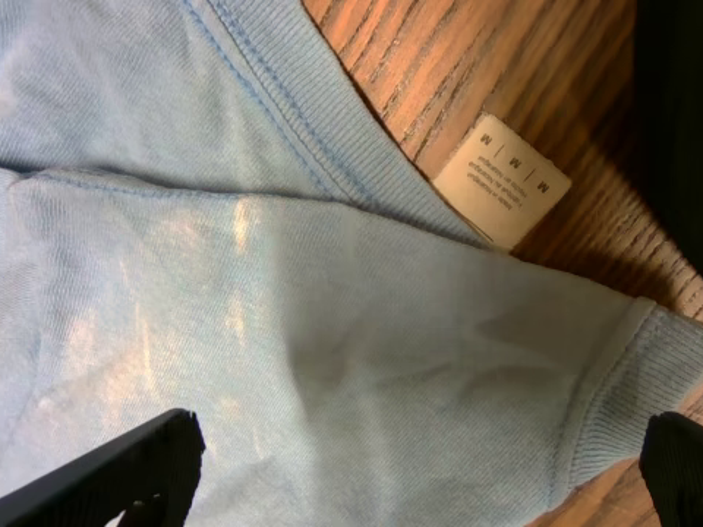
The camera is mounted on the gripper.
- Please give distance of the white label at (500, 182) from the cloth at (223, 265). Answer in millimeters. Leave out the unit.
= 79
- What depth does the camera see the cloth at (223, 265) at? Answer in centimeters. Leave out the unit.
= 13.3
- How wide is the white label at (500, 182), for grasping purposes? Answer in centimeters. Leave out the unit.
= 2.6
